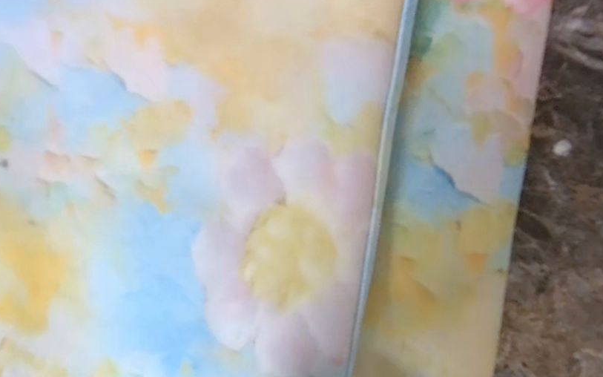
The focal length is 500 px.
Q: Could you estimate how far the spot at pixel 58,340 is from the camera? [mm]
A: The distance between the lens and the spot at pixel 58,340 is 134mm.
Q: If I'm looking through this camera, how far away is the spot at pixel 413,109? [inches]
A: The spot at pixel 413,109 sits 4.6in from the camera.
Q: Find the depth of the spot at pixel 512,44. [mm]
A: Relative to the camera, the spot at pixel 512,44 sits at a depth of 113mm.
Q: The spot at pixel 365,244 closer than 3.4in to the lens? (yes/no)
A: no
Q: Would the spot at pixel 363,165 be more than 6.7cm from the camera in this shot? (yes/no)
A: yes
